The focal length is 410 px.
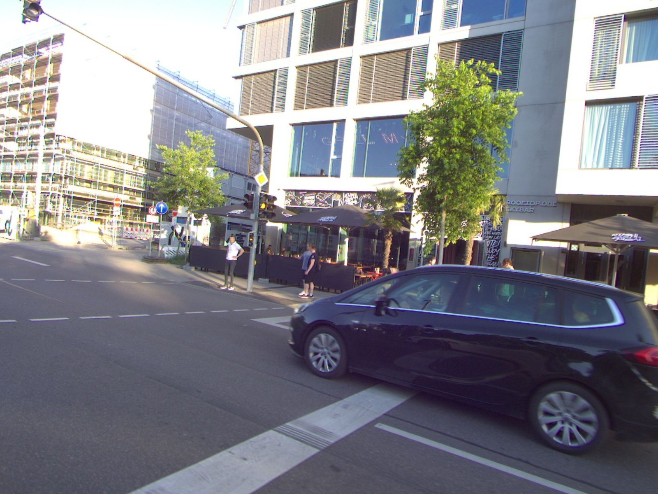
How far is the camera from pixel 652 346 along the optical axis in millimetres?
3434

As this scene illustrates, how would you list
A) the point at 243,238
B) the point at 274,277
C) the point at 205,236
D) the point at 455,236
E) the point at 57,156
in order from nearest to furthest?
the point at 455,236
the point at 274,277
the point at 205,236
the point at 243,238
the point at 57,156

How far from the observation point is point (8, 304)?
7.49m

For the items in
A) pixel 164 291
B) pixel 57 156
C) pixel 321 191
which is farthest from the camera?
pixel 57 156

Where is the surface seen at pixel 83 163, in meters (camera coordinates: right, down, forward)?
(-28.14, -9.20, 47.78)

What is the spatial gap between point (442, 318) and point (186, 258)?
2019 centimetres

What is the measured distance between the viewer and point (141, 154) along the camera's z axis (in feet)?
170

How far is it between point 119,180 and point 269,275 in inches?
1661

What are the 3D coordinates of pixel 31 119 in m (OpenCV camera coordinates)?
(-33.08, -13.57, 46.60)

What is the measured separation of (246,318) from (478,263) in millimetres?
12254

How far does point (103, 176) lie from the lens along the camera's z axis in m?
58.6

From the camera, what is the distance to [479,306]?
4.65 m

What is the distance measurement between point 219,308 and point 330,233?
16488 millimetres

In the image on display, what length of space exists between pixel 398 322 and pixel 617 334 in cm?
213

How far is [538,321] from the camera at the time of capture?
13.0 ft

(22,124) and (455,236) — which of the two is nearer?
(455,236)

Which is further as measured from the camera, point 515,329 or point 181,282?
point 181,282

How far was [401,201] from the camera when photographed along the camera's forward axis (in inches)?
552

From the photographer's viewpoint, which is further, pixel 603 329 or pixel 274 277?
pixel 274 277

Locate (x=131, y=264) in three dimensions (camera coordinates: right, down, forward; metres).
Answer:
(-9.40, 0.83, 19.67)

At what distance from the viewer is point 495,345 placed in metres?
4.05

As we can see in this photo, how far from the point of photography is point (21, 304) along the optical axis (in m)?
7.61

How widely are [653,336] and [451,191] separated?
6406 millimetres
